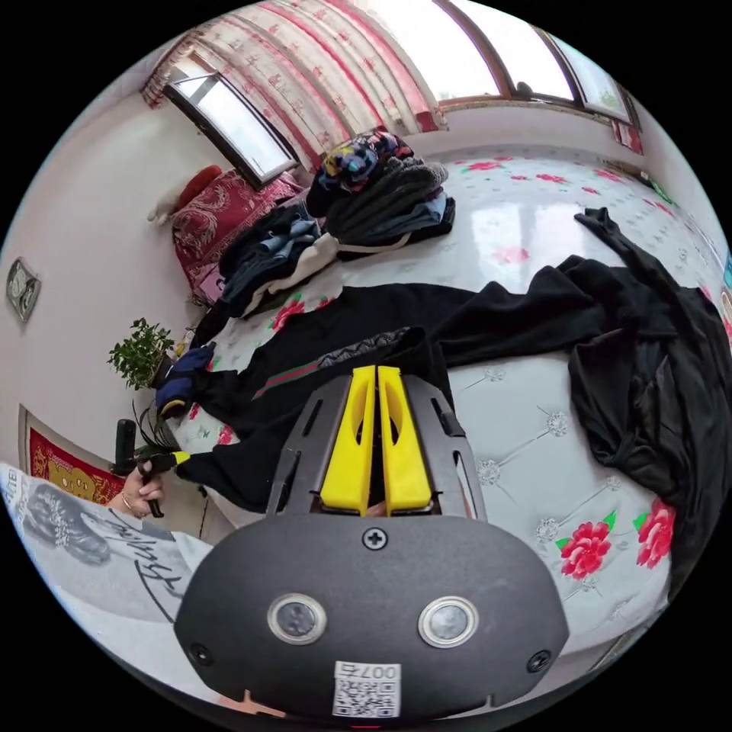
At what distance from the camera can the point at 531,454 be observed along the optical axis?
8.78 inches

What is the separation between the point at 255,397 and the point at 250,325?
0.436 m

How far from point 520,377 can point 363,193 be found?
617 millimetres

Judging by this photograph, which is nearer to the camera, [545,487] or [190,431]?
[545,487]

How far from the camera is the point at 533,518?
0.183m

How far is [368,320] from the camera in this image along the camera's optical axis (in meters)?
0.465

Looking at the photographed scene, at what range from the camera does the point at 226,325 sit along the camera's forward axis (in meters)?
0.976

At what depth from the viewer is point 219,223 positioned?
100.2cm

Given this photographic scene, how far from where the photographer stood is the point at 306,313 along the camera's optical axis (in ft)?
1.902

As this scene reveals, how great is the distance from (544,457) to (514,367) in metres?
0.141

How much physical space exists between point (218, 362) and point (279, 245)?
0.547 m

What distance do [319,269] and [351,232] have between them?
0.193 meters

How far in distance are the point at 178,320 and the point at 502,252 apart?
197.8cm

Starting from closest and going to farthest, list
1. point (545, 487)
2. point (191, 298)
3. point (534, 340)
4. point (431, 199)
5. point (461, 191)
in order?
1. point (545, 487)
2. point (534, 340)
3. point (431, 199)
4. point (461, 191)
5. point (191, 298)

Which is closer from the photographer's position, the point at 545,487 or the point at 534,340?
the point at 545,487

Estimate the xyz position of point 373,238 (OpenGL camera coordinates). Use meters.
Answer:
(0.020, 0.430, -0.603)

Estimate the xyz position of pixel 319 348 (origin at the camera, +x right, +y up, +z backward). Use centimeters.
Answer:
(-11.2, 6.0, -49.4)

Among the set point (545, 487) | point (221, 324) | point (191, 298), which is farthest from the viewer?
point (191, 298)

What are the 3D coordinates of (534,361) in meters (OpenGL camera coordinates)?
(0.262, 0.018, -0.273)

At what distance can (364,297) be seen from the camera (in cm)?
49.9

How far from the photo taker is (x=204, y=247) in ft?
3.496

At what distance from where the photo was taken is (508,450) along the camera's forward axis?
0.240 metres
